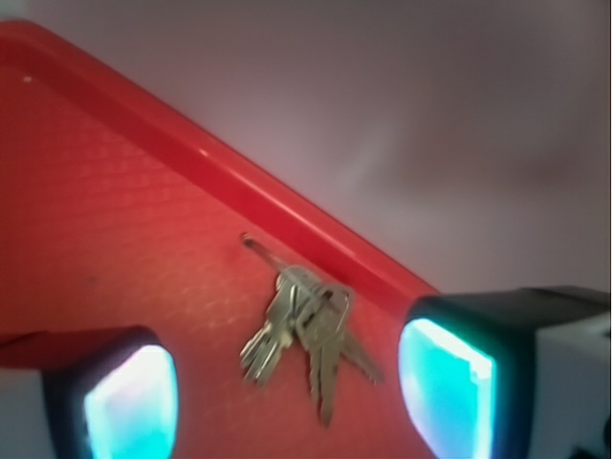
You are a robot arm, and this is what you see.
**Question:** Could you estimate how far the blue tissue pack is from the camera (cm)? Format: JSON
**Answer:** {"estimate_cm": null}

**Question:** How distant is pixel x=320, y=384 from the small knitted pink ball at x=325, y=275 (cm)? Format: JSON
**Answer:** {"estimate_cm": null}

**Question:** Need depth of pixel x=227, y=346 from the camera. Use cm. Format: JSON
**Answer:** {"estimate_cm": 12.2}

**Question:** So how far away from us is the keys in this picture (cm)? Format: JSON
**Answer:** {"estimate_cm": 12.9}

